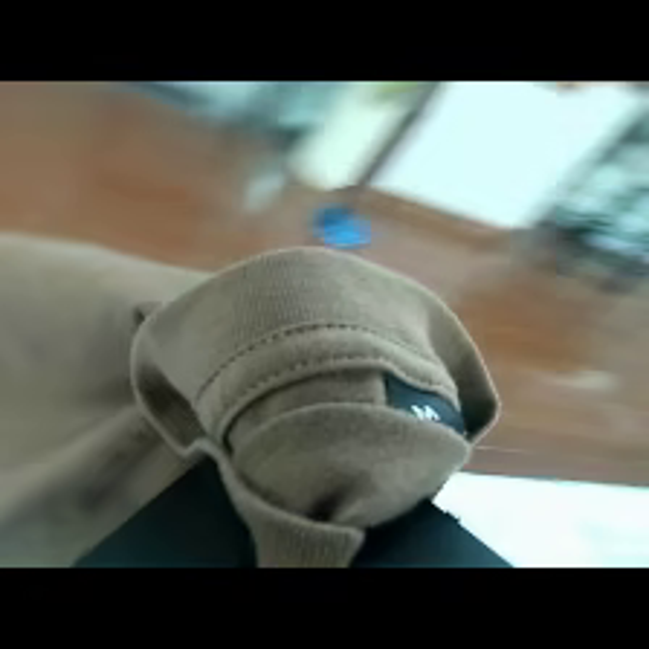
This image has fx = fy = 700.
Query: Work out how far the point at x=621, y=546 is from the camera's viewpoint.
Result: 0.983 meters
